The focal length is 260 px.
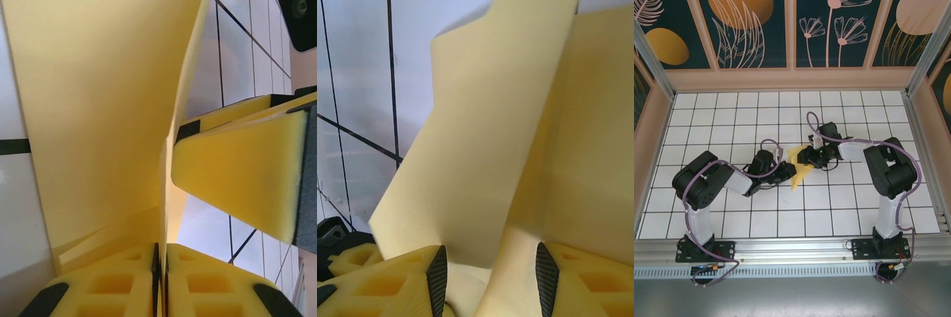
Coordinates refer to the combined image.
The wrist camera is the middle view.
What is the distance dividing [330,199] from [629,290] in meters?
0.31

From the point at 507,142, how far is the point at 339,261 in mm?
104

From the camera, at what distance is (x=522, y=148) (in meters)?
0.09

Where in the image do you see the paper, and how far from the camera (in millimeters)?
[474, 132], 95 millimeters

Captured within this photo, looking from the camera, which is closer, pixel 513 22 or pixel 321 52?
pixel 513 22

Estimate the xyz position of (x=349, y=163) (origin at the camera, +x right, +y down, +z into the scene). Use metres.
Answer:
(-0.108, 0.004, 0.226)

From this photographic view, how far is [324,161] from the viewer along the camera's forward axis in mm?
282

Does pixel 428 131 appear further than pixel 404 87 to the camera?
No

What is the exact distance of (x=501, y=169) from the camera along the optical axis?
9.3 cm

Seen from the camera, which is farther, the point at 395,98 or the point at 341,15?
the point at 341,15

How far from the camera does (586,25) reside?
0.07 m

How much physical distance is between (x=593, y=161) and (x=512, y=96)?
0.107ft

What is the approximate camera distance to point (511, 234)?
0.10 metres

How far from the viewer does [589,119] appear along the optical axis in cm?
7.1

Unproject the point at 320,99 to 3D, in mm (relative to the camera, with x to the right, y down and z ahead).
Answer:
(-145, -54, 248)

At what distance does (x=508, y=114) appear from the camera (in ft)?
0.28

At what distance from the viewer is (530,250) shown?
97 millimetres

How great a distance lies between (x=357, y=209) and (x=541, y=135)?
0.675ft
